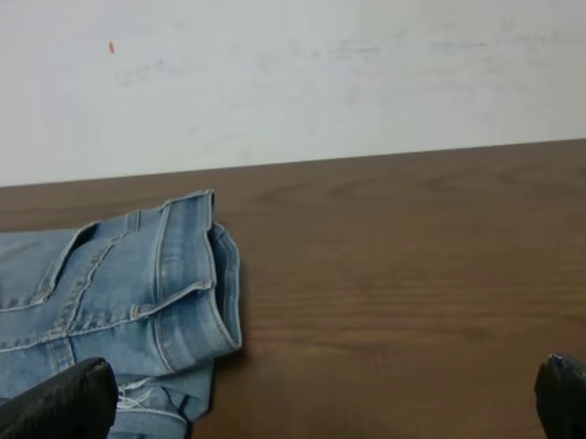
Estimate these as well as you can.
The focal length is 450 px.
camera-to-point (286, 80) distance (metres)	0.552
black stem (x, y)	Not in this picture
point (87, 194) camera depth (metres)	0.586
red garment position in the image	Can't see any red garment
